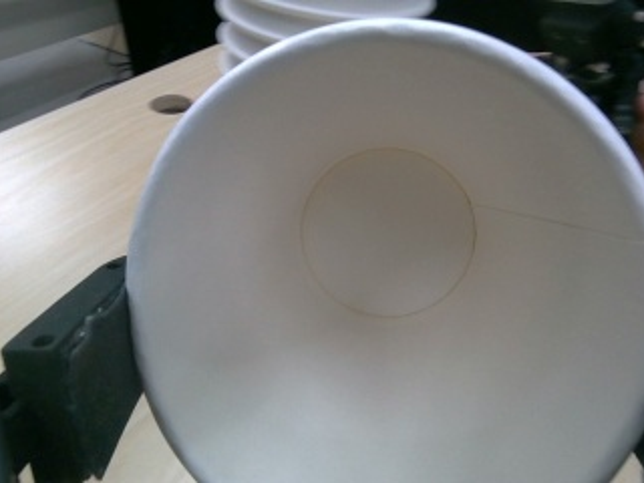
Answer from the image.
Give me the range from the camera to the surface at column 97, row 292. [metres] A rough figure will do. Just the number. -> 0.07
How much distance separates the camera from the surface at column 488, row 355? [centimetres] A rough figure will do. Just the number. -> 9
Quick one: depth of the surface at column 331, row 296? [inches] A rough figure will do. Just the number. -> 4
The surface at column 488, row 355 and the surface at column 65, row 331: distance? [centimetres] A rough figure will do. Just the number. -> 8
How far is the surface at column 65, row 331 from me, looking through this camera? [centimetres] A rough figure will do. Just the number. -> 6
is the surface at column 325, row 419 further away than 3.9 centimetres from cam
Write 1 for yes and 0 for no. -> 1
